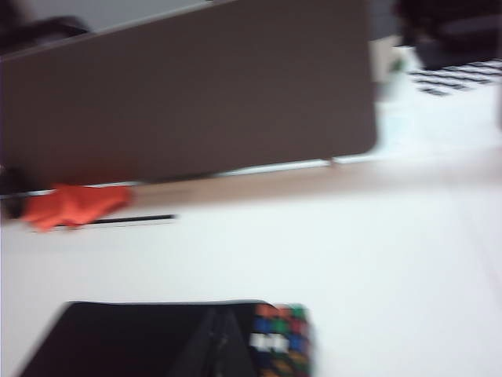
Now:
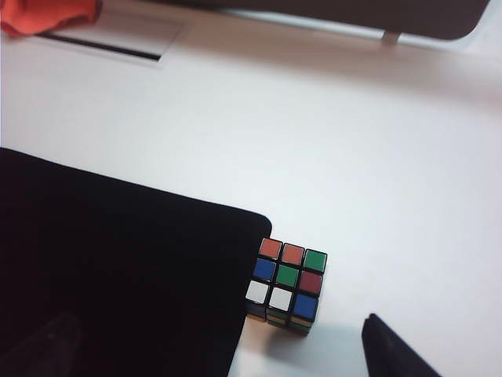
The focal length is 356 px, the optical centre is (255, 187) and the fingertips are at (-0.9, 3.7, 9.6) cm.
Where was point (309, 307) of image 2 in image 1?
[300, 343]
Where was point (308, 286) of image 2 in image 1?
[297, 330]
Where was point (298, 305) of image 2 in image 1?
[294, 344]
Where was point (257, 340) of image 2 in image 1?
out of view
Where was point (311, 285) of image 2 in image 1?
[299, 329]
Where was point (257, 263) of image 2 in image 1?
[254, 321]
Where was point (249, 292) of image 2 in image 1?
[257, 343]
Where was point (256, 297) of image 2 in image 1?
[263, 345]
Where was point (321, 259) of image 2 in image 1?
[301, 310]
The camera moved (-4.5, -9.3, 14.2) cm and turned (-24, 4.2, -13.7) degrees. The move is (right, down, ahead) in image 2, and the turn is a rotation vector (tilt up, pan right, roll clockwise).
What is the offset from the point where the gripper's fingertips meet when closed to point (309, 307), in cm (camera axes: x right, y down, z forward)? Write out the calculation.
Same point in image 1: (300, 343)
Lens distortion: small
With the camera's turn undone = (300, 343) rotated by (24, -4.2, 13.7) degrees = (253, 188)
Parallax in y = 188 − 307 = -119 px
Pixels from centre = 188 − 187 = 1 px
Depth = (focal length × move down − pixels from centre × move ahead) / parallax = (356 × (-9.3) − 1 × 14.2) / (-119) = (-3310.8 − 14.2) / (-119) = -3325 / (-119) = 27.9 cm
Right of the camera = (x − centre x) × depth / focal length = (309 − 255) × 27.9 / 356 = 4.2 cm
Down from the camera = (y − centre y) × depth / focal length = (307 − 187) × 27.9 / 356 = 9.4 cm
Offset = (right, down, depth) − fingertips = (4.2, 9.4, 27.9) − (-0.9, 3.7, 9.6) = (5.1, 5.7, 18.3) cm
Between the fingers? no
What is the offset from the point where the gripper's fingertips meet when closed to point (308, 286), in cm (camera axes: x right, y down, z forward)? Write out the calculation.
Same point in image 1: (297, 330)
Lens distortion: small
With the camera's turn undone = (297, 330) rotated by (24, -4.2, 13.7) degrees = (253, 177)
Parallax in y = 177 − 286 = -109 px
Pixels from centre = 177 − 187 = -10 px
Depth = (focal length × move down − pixels from centre × move ahead) / parallax = (356 × (-9.3) − (-10) × 14.2) / (-109) = (-3310.8 − (-142)) / (-109) = -3168.8 / (-109) = 29.1 cm
Right of the camera = (x − centre x) × depth / focal length = (308 − 255) × 29.1 / 356 = 4.3 cm
Down from the camera = (y − centre y) × depth / focal length = (286 − 187) × 29.1 / 356 = 8.1 cm
Offset = (right, down, depth) − fingertips = (4.3, 8.1, 29.1) − (-0.9, 3.7, 9.6) = (5.2, 4.4, 19.5) cm
Between the fingers? no
